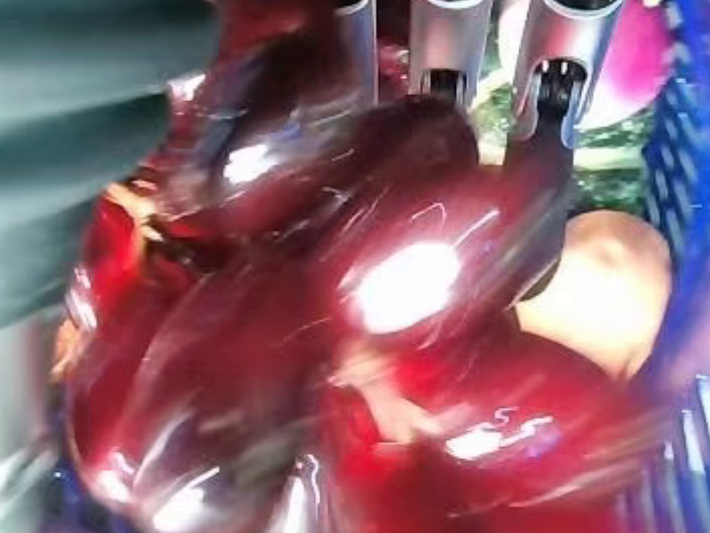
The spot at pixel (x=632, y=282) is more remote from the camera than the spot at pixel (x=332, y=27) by 0.162 m.
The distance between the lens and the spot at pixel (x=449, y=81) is 0.134 m.
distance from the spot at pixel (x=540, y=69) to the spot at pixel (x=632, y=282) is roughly 0.182 m
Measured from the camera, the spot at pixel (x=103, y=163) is 0.062 m away.
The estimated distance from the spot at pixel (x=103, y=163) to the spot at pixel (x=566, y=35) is 0.089 m.
